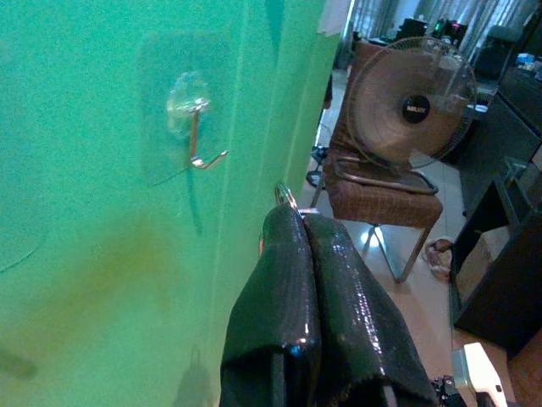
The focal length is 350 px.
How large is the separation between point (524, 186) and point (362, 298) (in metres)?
1.372

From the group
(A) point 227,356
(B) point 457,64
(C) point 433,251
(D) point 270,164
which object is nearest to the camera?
(A) point 227,356

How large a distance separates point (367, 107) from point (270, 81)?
3.314 feet

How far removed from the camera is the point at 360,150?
47.31 inches

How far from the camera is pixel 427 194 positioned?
1.188 m

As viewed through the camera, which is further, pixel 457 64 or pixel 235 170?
pixel 457 64

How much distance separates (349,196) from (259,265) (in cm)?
111.2

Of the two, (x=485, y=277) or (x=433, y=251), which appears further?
(x=433, y=251)

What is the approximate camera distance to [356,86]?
43.98 inches

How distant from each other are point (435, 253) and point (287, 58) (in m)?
1.483

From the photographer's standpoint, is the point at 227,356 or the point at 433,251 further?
the point at 433,251

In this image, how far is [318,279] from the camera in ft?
0.224

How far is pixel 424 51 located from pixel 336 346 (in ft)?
3.892

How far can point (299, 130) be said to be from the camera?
1.018ft

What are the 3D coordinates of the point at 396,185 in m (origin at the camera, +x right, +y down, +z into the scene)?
(0.426, -0.063, 1.183)

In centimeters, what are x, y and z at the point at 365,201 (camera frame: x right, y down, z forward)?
(31.2, -0.7, 116.0)

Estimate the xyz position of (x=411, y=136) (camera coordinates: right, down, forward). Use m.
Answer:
(0.468, -0.225, 1.160)

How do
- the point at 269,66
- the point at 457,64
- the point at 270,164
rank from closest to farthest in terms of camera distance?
the point at 269,66, the point at 270,164, the point at 457,64

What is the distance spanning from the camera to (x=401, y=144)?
1.178 m

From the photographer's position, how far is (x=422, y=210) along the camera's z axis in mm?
1173

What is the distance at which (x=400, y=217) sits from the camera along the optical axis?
3.937 feet

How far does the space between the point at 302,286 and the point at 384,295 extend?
0.016 metres

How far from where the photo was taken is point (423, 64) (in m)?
1.052
